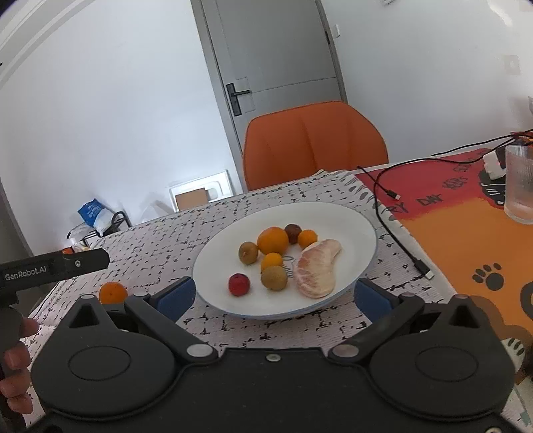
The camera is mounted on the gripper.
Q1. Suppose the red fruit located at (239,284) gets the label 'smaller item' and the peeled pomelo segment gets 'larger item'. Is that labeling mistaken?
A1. no

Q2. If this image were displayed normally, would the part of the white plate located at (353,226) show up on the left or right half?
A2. right

